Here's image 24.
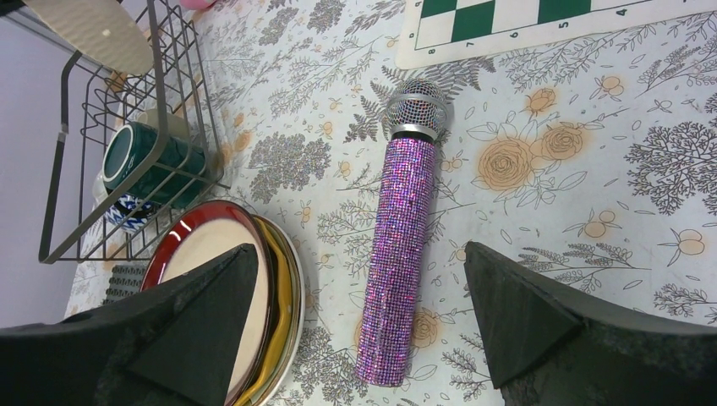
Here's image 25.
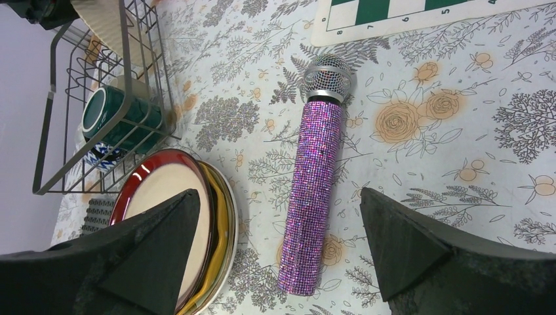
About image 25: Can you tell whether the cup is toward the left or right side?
Left.
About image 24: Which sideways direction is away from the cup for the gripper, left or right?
Right.
